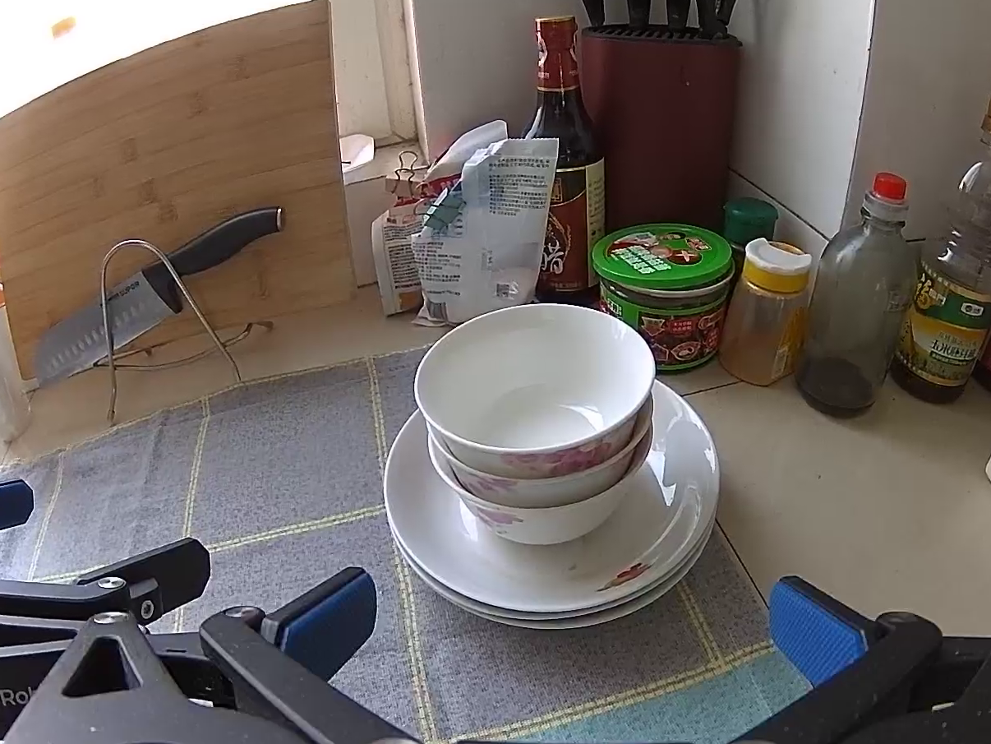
Could you tell me the width of the bowl located at (524, 393)?
Options: 19.9cm | 10.7cm | 36.8cm
=> 10.7cm
Is the bowl located at (524, 393) nearer to the camera than the knife block located at (657, 89), or the other way round?
Options: the knife block | the bowl
=> the bowl
